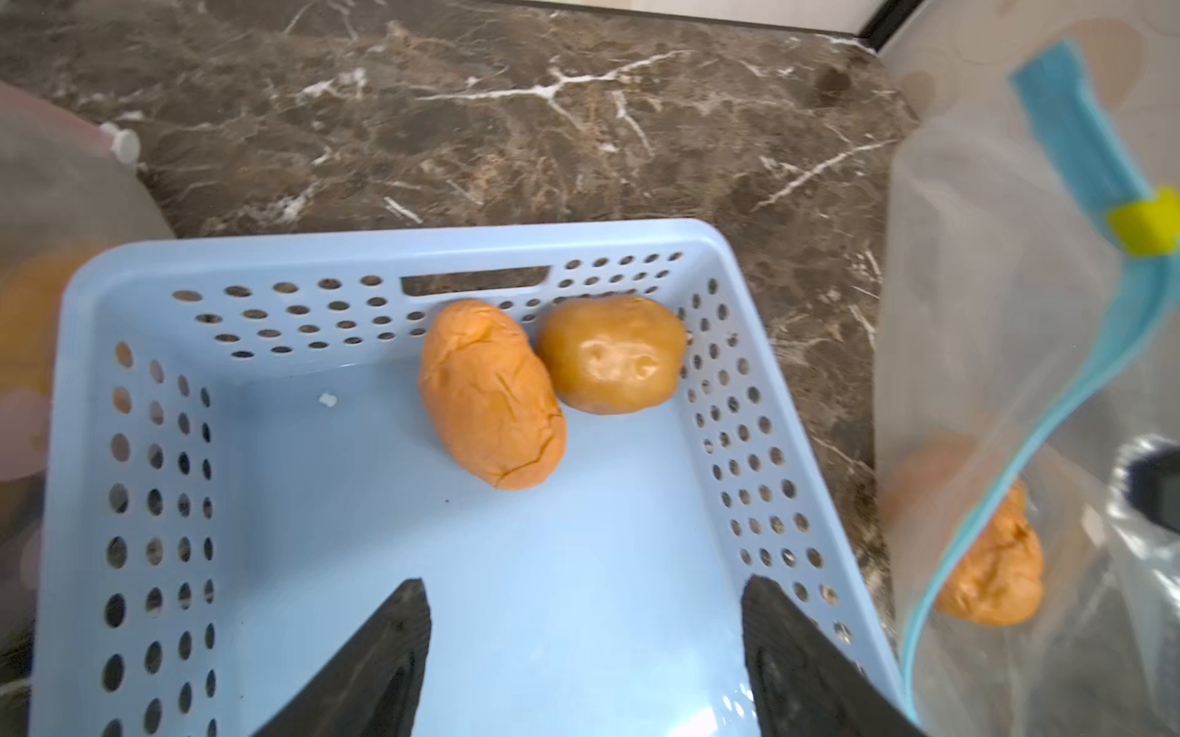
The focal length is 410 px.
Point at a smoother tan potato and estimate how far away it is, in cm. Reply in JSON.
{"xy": [613, 354], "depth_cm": 21.0}
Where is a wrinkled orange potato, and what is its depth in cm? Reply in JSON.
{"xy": [492, 395], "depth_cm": 17.9}
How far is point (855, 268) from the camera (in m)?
0.379
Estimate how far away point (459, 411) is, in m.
0.180
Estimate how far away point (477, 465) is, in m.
0.185
